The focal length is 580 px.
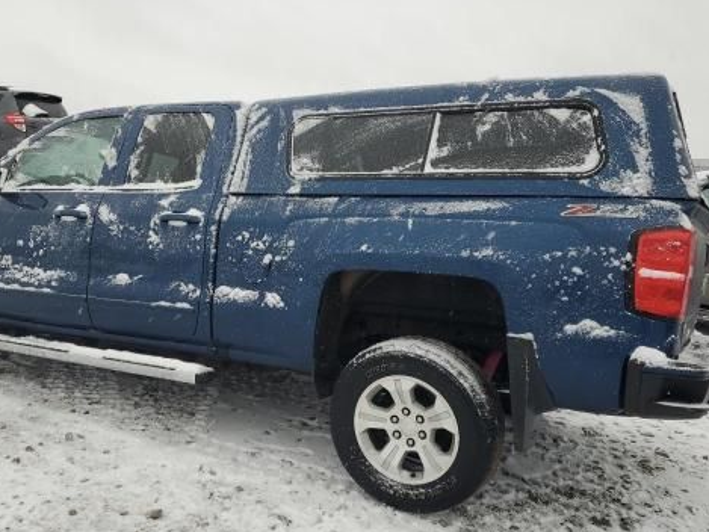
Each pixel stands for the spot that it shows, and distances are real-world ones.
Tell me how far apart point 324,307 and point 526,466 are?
1.46 metres

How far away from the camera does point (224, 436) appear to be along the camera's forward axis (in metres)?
3.28

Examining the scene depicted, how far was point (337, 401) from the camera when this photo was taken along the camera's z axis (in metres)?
2.74

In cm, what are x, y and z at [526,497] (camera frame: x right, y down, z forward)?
(84, 114, 290)

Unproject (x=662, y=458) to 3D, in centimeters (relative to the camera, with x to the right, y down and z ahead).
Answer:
(183, 115, 359)

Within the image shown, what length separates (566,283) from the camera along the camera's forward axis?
2.39m

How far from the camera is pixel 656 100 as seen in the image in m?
2.46

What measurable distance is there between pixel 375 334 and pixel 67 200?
2059 mm

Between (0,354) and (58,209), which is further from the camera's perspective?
(0,354)

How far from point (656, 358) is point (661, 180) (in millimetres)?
683

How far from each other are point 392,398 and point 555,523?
0.93 m

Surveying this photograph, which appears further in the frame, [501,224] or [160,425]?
[160,425]

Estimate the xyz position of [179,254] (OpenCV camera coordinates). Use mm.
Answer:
(-952, -62, 3107)

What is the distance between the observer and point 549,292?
2417mm

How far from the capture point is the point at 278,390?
4.18m

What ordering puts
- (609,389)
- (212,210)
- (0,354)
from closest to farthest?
(609,389) → (212,210) → (0,354)

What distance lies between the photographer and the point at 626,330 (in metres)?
2.35

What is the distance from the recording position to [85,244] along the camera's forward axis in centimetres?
337

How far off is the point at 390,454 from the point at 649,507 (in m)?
1.35

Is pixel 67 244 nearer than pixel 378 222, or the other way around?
pixel 378 222

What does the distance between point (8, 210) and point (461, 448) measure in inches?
125

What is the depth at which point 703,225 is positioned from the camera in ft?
9.14

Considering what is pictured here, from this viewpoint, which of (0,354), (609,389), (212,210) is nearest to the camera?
(609,389)
